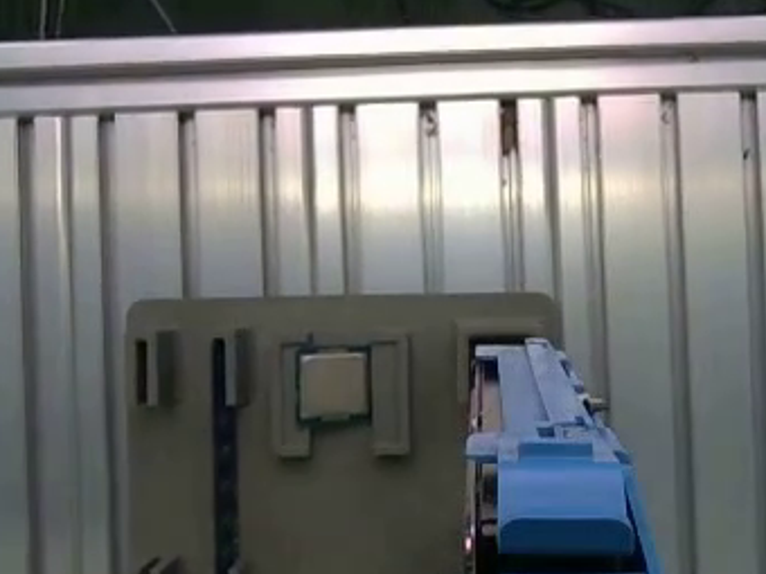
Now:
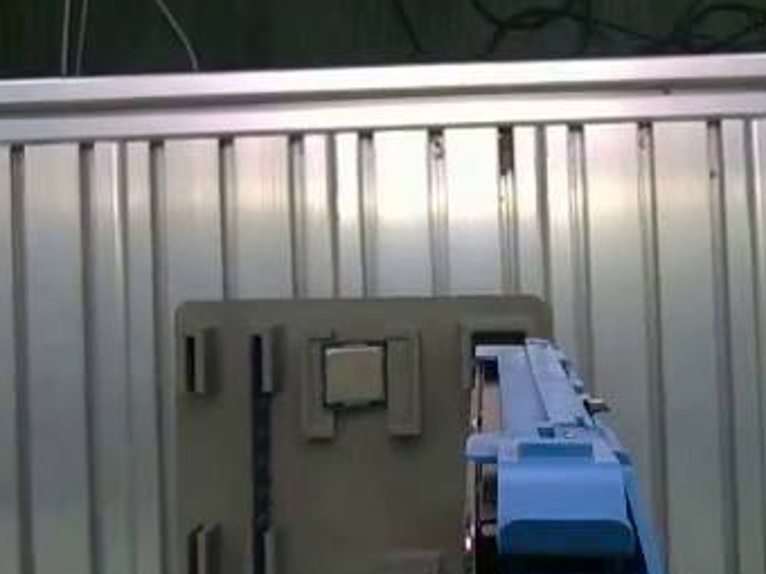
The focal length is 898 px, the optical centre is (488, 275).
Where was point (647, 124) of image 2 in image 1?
[671, 96]
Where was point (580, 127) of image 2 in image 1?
[594, 99]
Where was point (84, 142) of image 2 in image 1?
[23, 117]
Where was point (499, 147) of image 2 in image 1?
[500, 123]
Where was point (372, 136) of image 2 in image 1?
[355, 109]
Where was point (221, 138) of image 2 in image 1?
[181, 111]
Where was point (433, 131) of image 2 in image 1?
[425, 104]
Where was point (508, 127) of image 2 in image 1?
[511, 99]
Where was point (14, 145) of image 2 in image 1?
out of view
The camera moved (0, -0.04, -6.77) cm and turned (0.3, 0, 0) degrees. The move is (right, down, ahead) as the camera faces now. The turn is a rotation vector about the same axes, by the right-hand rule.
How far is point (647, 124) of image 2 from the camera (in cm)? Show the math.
Match in image 1: (671, 96)
Lens distortion: small
Corrected for the turn = (671, 96) rotated by (-0.3, 0, 0) degrees = (671, 101)
Disparity in x = 671 - 647 = 24 px
Pixels from centre = 671 - 488 = 183 px
Depth = (focal length × move right - pixels from centre × move ahead) / disparity = (898 × 0 - 183 × (-6.77)) / 24 = (0 - (-1238.91)) / 24 = 1238.91 / 24 = 51.6 cm
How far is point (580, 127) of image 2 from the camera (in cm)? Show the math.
Match in image 1: (594, 99)
Lens distortion: small
Corrected for the turn = (594, 99) rotated by (-0.3, 0, 0) degrees = (594, 104)
Disparity in y = 104 - 127 = -23 px
Pixels from centre = 104 - 275 = -171 px
Depth = (focal length × move down - pixels from centre × move ahead) / disparity = (898 × (-0.04) - (-171) × (-6.77)) / (-23) = (-35.92 - 1157.67) / (-23) = -1193.59 / (-23) = 51.9 cm
